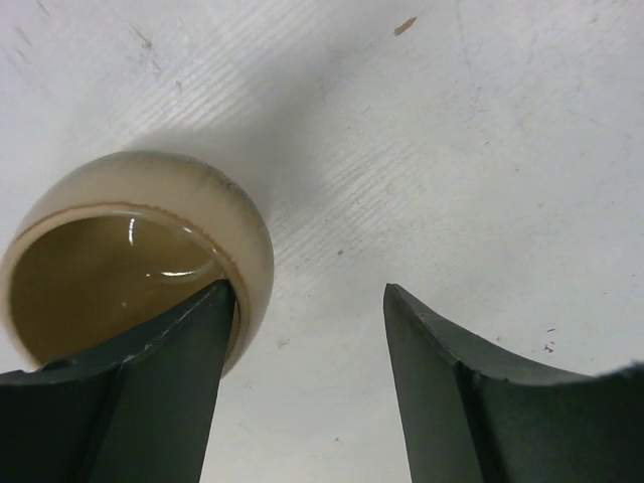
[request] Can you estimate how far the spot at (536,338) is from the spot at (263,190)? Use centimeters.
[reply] 21.6 cm
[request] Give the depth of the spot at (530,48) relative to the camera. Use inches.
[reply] 8.0 in
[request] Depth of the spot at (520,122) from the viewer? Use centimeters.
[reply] 21.7 cm
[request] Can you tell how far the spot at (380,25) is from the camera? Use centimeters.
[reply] 19.1 cm
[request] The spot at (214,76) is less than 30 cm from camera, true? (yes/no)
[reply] yes
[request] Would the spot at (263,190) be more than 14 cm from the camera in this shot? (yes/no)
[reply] yes
